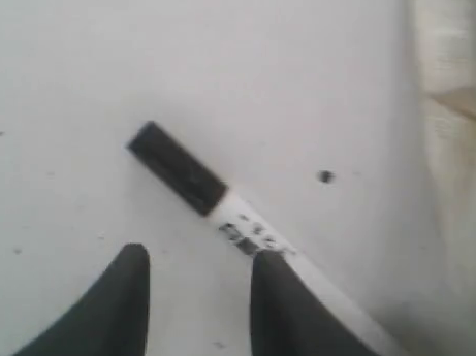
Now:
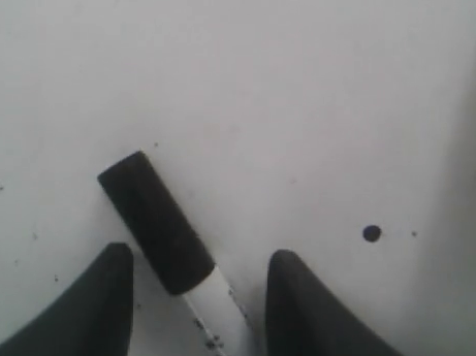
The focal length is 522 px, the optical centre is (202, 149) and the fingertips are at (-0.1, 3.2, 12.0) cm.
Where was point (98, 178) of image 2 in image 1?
[125, 146]
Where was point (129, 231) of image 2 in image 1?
[157, 179]
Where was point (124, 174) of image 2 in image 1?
[144, 140]
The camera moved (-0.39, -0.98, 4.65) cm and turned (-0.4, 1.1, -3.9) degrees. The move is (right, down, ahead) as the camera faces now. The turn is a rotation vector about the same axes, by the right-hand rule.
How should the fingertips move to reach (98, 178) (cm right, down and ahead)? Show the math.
Match in image 1: (125, 146)
Lens distortion: small
Without the rotation = (125, 146) rotated by (0.4, -1.1, 3.9) degrees = (115, 137)
Disparity in y = 137 - 178 = -41 px
Pixels from centre = 137 - 149 = -12 px
Depth = (focal length * move down - pixels from centre * move ahead) / disparity = (522 * (-0.98) - (-12) * 4.65) / (-41) = (-511.56 - (-55.8)) / (-41) = -455.76 / (-41) = 11.1 cm
Right of the camera = (x - centre x) * depth / focal length = (98 - 202) * 11.1 / 522 = -2.2 cm
Down from the camera = (y - centre y) * depth / focal length = (178 - 149) * 11.1 / 522 = 0.6 cm
Offset = (right, down, depth) - fingertips = (-2.2, 0.6, 11.1) - (-0.1, 3.2, 12.0) = (-2.1, -2.6, -0.9) cm
If I closed now, would that point be between the fingertips? no
